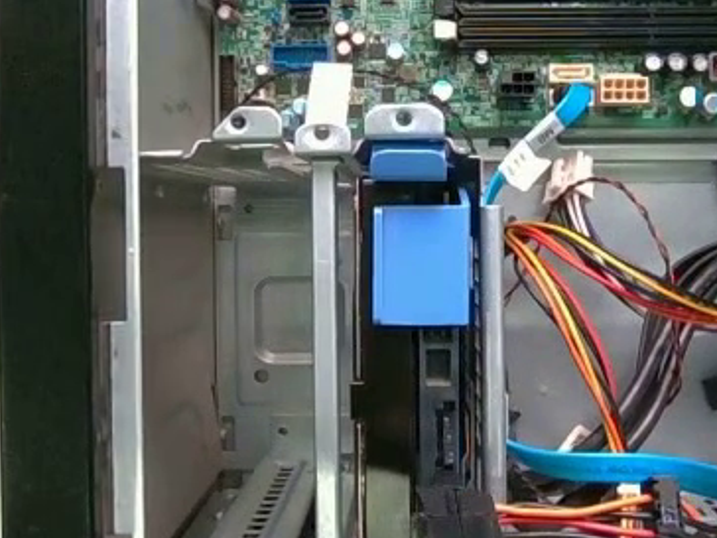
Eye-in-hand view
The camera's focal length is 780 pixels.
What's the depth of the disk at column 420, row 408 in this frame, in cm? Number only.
17.7
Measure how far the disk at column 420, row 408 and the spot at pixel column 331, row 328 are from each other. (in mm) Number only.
27
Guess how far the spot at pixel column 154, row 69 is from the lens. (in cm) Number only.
25.2
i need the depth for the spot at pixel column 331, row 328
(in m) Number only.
0.175
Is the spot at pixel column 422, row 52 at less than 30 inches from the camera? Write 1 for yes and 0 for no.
1
